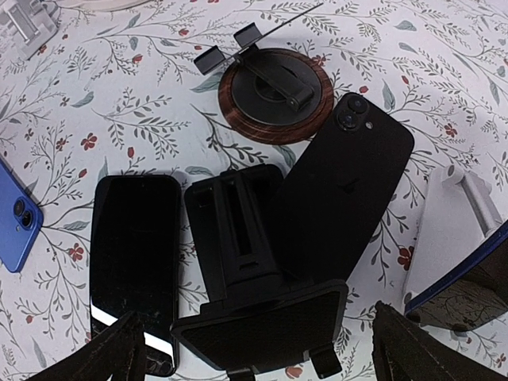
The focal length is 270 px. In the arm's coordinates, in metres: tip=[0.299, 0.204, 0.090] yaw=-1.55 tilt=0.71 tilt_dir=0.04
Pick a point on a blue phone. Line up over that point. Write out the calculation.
Blue phone: at (21, 217)
Where the gripper would land: (258, 327)
Error right in the image: about -0.211 m
Error up in the image: about 0.053 m
Image right, in the arm's axes = (cos(yaw), sin(yaw)) = (cos(-1.55), sin(-1.55)) = (0.021, -1.000)
Image up, in the arm's axes = (-sin(yaw), cos(yaw)) = (1.000, 0.021)
Move = error right * image right + error up * image up = -0.211 * (0.021, -1.000) + 0.053 * (1.000, 0.021) = (0.049, 0.212) m
Target = tip + move = (0.299, 0.204) + (0.049, 0.212) = (0.348, 0.416) m
Length of the move = sqrt(0.049^2 + 0.212^2) = 0.218 m
Lined up before moving (within 0.02 m)? 0.218 >= 0.02, so no
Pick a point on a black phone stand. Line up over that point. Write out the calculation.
Black phone stand: at (263, 323)
Where the gripper would land: (258, 327)
Error right in the image: about 0.002 m
Error up in the image: about 0.002 m
Image right, in the arm's axes = (cos(yaw), sin(yaw)) = (cos(-1.55), sin(-1.55)) = (0.021, -1.000)
Image up, in the arm's axes = (-sin(yaw), cos(yaw)) = (1.000, 0.021)
Move = error right * image right + error up * image up = 0.002 * (0.021, -1.000) + 0.002 * (1.000, 0.021) = (0.002, -0.002) m
Target = tip + move = (0.299, 0.204) + (0.002, -0.002) = (0.301, 0.202) m
Length of the move = sqrt(0.002^2 + (-0.002)^2) = 0.003 m
Lined up before moving (within 0.02 m)? 0.003 < 0.02, so yes
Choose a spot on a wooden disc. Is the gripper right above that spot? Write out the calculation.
Wooden disc: at (267, 134)
Where the gripper would land: (258, 327)
Error right in the image: about 0.008 m
Error up in the image: about 0.115 m
Image right, in the arm's axes = (cos(yaw), sin(yaw)) = (cos(-1.55), sin(-1.55)) = (0.021, -1.000)
Image up, in the arm's axes = (-sin(yaw), cos(yaw)) = (1.000, 0.021)
Move = error right * image right + error up * image up = 0.008 * (0.021, -1.000) + 0.115 * (1.000, 0.021) = (0.115, -0.006) m
Target = tip + move = (0.299, 0.204) + (0.115, -0.006) = (0.414, 0.198) m
Length of the move = sqrt(0.115^2 + (-0.006)^2) = 0.115 m
Lined up (within 0.02 m)? 0.115 >= 0.02, so no
